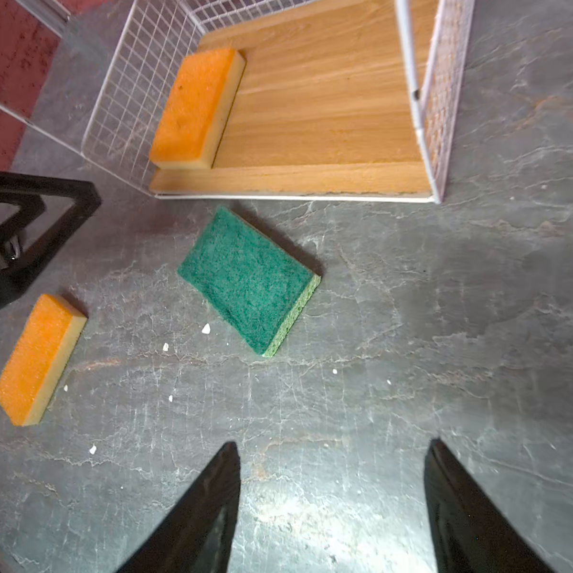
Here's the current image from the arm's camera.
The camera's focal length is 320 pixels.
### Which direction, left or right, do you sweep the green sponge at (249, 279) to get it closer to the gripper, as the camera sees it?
right

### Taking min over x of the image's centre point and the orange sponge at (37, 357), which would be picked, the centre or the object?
the object

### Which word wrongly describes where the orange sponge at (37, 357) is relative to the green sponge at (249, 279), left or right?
right

